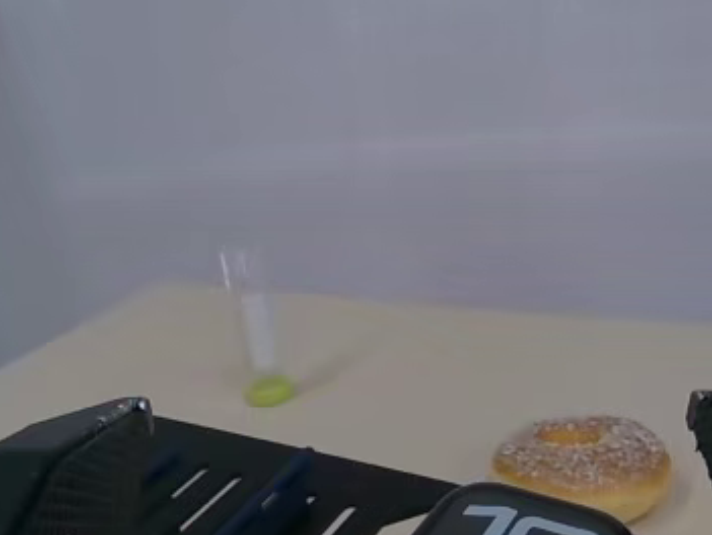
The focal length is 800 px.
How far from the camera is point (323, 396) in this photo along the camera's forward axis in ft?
1.929

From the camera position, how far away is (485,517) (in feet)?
0.438

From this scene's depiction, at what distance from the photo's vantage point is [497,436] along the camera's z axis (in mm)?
501

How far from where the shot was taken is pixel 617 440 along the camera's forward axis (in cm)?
42.1

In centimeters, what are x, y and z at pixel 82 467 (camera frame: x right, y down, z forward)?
(-2.7, 2.0, 7.8)

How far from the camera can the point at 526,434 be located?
446 mm

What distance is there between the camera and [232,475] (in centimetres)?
16.7

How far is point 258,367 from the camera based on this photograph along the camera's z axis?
0.600m

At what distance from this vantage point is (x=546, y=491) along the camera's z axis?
405 millimetres

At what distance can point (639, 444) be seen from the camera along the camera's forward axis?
41.7 centimetres
